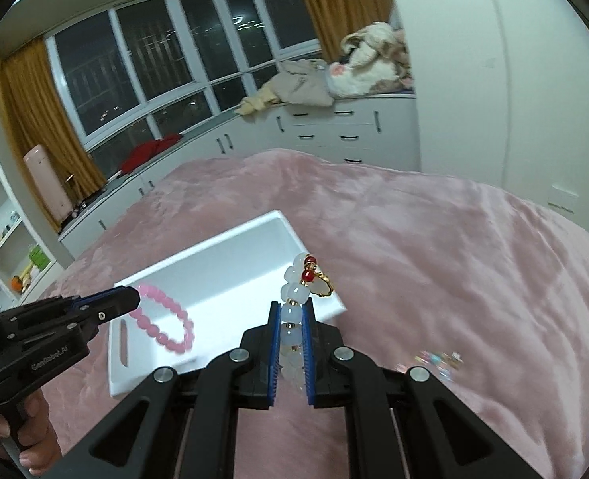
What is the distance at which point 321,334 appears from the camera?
0.308 ft

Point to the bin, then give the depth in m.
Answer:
[228, 274], 0.370 m

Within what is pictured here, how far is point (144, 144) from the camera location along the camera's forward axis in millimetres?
1593

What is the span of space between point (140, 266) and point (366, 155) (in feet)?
4.648

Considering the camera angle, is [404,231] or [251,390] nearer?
[251,390]

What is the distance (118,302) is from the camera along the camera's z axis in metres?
0.138

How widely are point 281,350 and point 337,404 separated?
0.166 feet

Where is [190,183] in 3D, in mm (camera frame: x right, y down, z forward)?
(-377, -204, 817)

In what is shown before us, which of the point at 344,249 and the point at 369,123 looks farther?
the point at 369,123

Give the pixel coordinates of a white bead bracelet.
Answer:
[294,294]

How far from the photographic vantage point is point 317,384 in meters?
0.069

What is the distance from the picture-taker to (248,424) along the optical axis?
0.733 ft

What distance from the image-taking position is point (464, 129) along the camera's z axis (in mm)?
702

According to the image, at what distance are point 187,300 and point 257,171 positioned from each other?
1.265 feet

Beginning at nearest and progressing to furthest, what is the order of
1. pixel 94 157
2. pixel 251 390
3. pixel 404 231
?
pixel 251 390, pixel 404 231, pixel 94 157

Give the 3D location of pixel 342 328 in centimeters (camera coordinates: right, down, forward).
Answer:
(6.3, 11.5, 29.9)

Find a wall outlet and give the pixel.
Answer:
(563, 199)

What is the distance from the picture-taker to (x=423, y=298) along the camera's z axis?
0.278 meters

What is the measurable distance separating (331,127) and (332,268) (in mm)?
1379

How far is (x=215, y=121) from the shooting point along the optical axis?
6.100 feet
